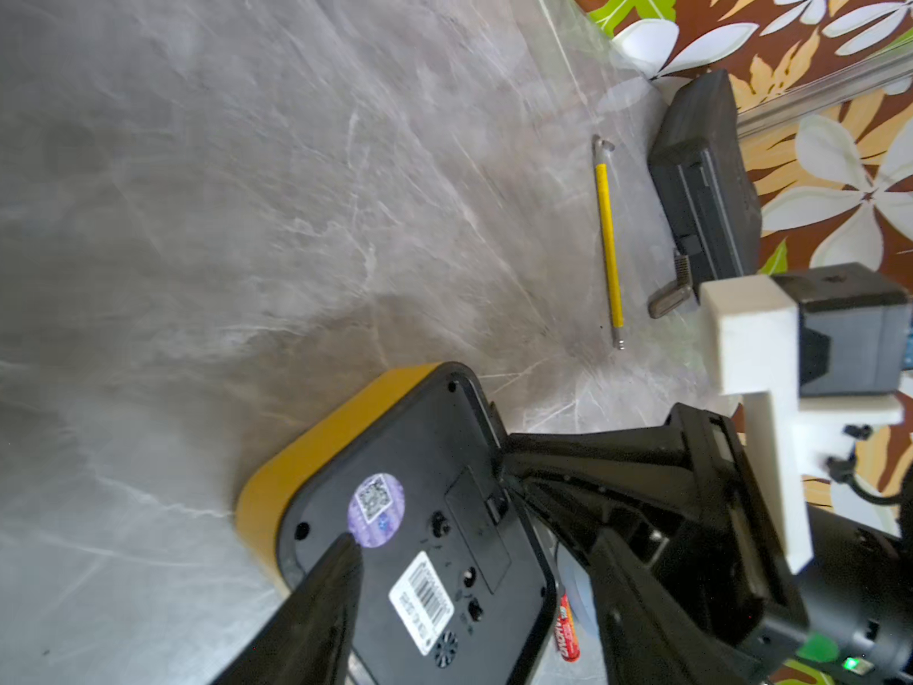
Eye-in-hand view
1. Where is the red battery at (564, 640) left-right relative to the gripper fingers, and how far (centimeters)? Roughly is fine.
Right by 6 centimetres
2. Before grasping the yellow-handled hex key at (601, 148), what lateral and vertical alignment move is needed (centimeters)? Roughly is fine.
Right by 12 centimetres and up by 7 centimetres
3. Quick one: in the hand's frame, is the red battery at (564, 640) up or down from the tool line, and how far (centimeters)? Roughly is fine.
Down by 20 centimetres
4. How far past the fingertips, in the pointing direction, is the red battery at (564, 640) (centimeters)? Roughly is fine.
8 centimetres
5. Need depth of the yellow-handled hex key at (601, 148) from the camera. I need it in centimeters. Roughly is fine.
35 centimetres
